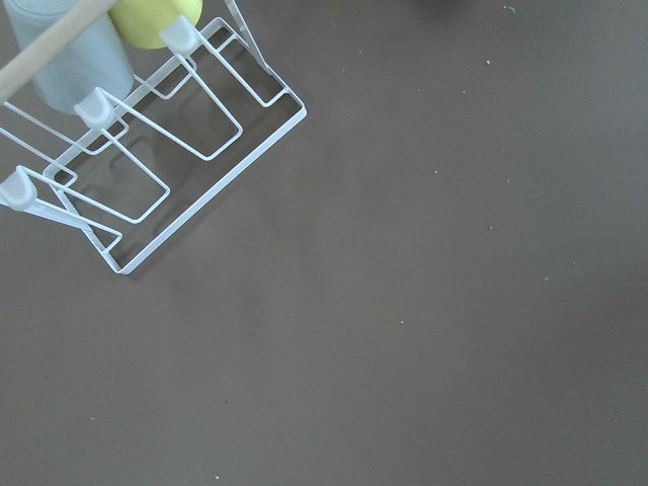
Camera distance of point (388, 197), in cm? Roughly 41.0 cm.
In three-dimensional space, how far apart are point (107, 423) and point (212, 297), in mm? Roughly 143 mm.
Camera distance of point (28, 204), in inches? Roughly 11.1 in.
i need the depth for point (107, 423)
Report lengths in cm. Roughly 41.3 cm.
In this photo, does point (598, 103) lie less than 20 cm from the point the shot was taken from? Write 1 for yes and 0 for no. 0
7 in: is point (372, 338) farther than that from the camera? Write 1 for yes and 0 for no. 1
